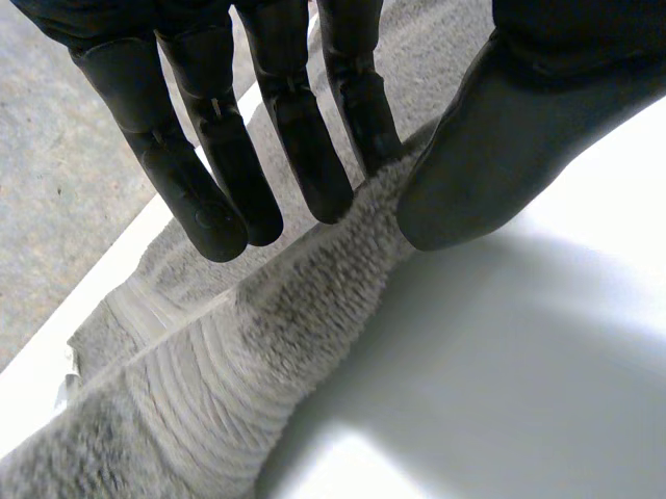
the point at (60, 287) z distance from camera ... 59 centimetres
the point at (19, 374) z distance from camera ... 51 centimetres
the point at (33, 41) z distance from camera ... 53 centimetres
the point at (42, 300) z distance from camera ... 58 centimetres
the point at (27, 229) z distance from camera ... 56 centimetres
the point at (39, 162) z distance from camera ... 55 centimetres
